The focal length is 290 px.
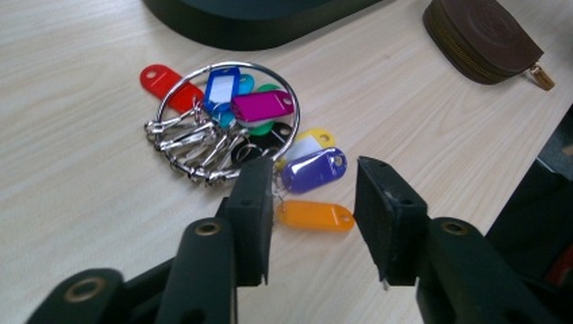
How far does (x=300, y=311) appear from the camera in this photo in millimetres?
157

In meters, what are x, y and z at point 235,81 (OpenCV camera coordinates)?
(-0.034, -0.054, 0.196)

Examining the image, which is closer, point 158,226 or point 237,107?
point 158,226

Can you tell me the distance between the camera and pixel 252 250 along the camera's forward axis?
0.075 meters

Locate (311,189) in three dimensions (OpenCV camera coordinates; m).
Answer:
(0.016, 0.017, 0.186)

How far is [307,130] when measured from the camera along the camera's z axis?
0.675 ft

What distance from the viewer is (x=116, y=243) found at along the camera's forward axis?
15.0 centimetres

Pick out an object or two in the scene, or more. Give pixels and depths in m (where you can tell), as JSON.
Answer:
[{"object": "key ring", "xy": [222, 122]}, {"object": "orange tag", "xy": [314, 216], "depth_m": 0.169}]

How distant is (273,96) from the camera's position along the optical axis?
0.195 metres

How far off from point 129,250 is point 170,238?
0.021 meters

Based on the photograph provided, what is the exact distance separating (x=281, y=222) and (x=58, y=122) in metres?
0.141

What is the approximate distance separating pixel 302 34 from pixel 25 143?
0.655ft

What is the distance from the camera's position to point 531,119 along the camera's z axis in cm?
27.1

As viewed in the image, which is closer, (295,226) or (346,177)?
(295,226)

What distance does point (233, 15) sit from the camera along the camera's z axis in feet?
0.639

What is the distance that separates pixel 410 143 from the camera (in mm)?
224

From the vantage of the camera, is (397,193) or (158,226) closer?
(397,193)

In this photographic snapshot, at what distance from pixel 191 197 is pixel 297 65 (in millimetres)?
131
